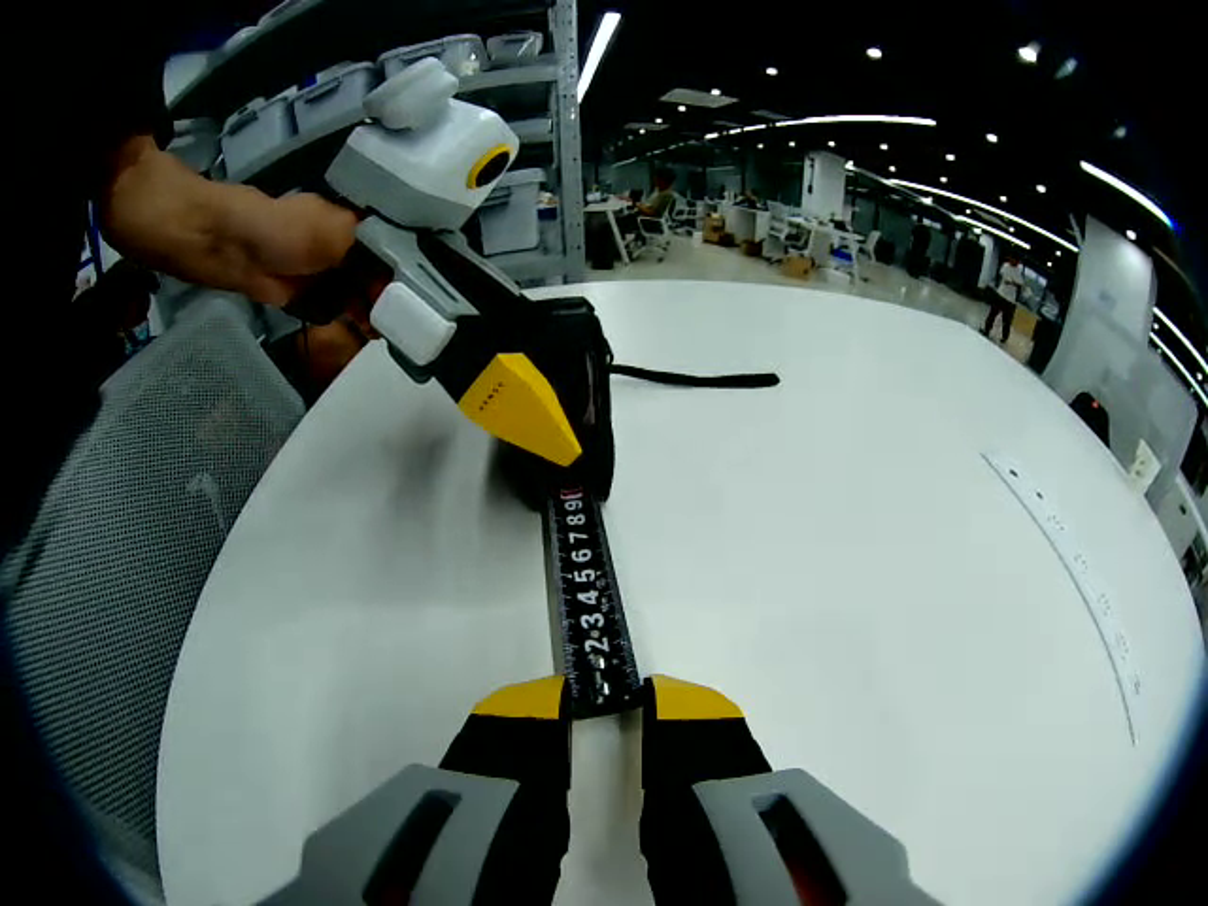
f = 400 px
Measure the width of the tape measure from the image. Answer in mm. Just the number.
22

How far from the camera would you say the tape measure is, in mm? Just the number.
113

